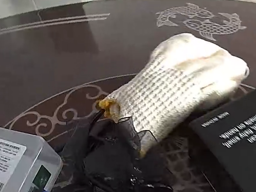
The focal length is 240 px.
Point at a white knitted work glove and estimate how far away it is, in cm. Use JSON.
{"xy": [182, 88], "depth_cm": 14.5}
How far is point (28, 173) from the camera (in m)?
0.14
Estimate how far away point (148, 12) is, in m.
0.29
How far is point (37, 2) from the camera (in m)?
2.04
